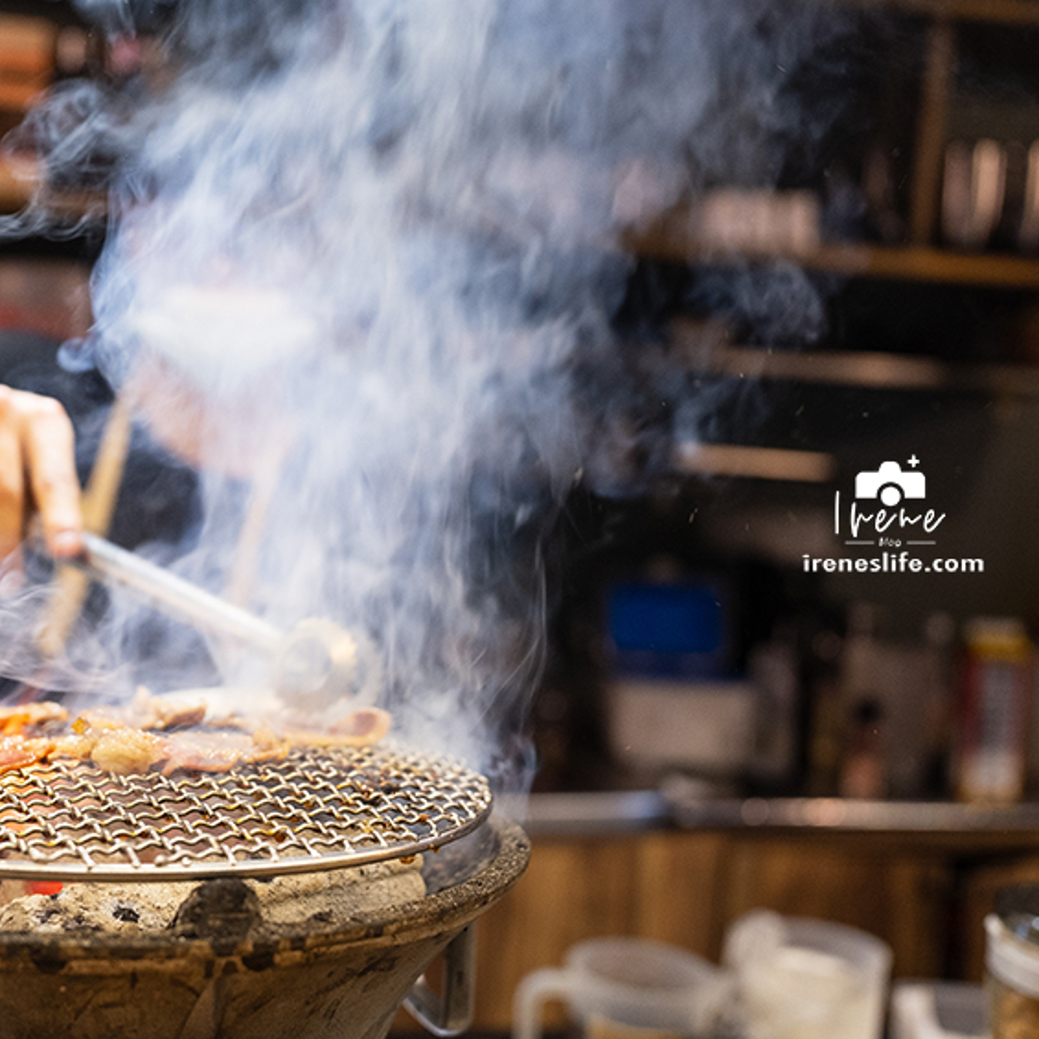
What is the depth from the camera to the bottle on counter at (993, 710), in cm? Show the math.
Edge pixels: (1001, 617), (986, 803)
Real size across the line of sight ~ 18.0 cm
Apparent size = sqrt((1001 - 986)**2 + (803 - 617)**2) = 187 px
Focal length ~ 2610 px
Depth = focal length * real size / apparent size = 2610 * 18.0 / 187 = 251.2 cm
